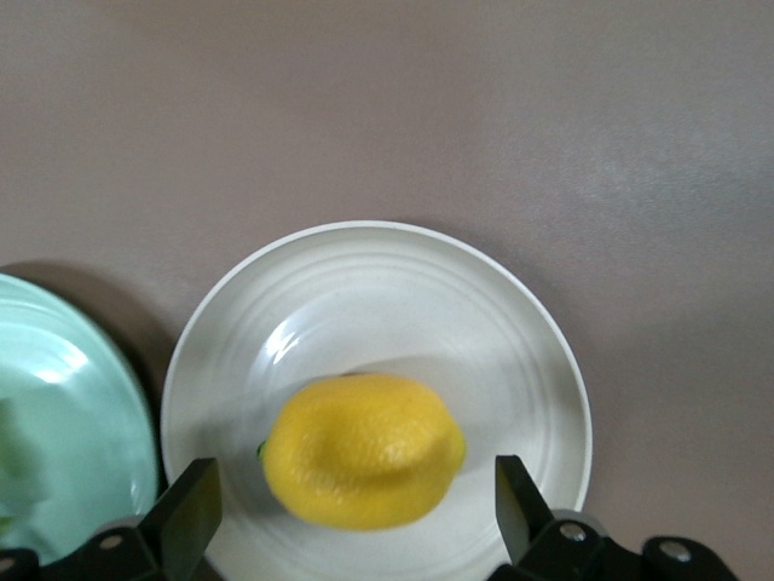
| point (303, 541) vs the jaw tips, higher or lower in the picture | lower |
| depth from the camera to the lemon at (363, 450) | 7 inches |
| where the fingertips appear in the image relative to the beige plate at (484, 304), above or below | below |
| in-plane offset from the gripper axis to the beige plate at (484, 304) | right by 2 inches; up by 2 inches |
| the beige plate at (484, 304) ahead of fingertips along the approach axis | 2 inches |
